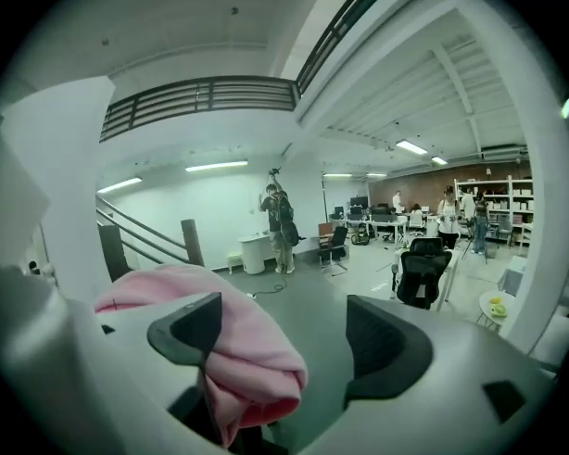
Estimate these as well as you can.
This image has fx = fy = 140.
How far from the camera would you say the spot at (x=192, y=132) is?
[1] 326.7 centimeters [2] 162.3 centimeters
2
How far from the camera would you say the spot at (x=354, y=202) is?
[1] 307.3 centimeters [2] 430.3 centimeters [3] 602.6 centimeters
3
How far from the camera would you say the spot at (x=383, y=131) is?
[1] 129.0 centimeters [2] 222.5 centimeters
2
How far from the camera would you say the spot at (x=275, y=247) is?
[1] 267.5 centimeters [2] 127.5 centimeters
1
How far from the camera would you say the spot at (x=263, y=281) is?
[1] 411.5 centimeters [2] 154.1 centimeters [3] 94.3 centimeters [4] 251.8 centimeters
4
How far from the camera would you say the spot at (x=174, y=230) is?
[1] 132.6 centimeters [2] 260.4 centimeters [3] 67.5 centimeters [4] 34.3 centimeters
2
